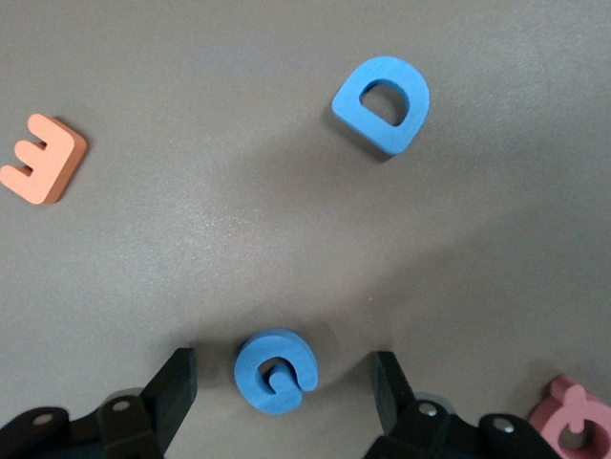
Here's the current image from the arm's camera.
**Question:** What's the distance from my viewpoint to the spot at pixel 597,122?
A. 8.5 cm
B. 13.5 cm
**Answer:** B.

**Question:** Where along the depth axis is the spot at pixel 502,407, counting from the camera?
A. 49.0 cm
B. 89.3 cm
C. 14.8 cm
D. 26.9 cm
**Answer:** C.

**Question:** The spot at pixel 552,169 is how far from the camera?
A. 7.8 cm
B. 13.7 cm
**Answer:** B.

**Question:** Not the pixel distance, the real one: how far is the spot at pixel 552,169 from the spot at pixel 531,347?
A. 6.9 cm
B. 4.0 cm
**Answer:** A.

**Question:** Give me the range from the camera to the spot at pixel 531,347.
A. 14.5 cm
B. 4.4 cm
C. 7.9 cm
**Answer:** A.

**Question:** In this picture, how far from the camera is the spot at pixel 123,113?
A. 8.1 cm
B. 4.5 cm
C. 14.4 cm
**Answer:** C.

